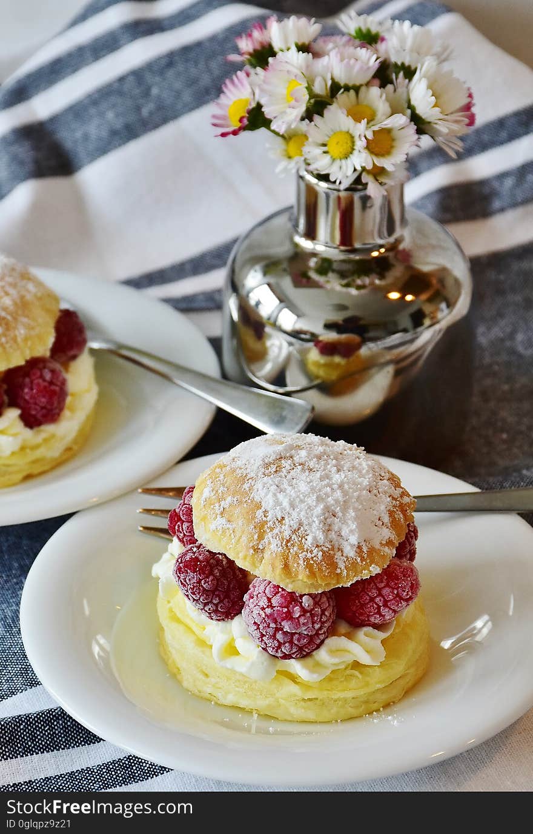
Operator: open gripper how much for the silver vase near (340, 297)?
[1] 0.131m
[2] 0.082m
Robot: 2
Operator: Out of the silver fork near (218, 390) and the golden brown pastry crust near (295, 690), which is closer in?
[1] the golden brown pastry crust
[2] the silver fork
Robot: 1
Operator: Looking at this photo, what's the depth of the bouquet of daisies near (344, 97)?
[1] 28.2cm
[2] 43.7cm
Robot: 2
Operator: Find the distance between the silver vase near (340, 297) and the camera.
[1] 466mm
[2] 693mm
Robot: 1
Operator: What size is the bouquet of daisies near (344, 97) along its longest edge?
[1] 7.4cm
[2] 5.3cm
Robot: 1
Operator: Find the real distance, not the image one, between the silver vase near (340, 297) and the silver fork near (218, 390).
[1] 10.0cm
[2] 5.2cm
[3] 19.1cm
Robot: 2
